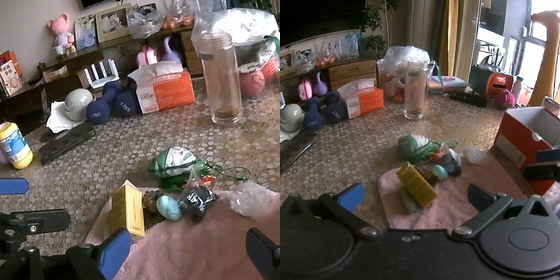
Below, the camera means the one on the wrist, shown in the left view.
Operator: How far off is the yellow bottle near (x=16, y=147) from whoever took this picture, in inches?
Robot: 22.1 in.
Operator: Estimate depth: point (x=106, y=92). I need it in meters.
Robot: 0.707 m.
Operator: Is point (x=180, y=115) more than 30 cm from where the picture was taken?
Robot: Yes.
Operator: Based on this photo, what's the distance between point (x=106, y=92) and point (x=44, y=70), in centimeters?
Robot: 157.4 cm.
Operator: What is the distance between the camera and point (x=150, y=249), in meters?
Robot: 0.293 m.
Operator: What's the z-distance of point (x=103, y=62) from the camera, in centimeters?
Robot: 203.4 cm.
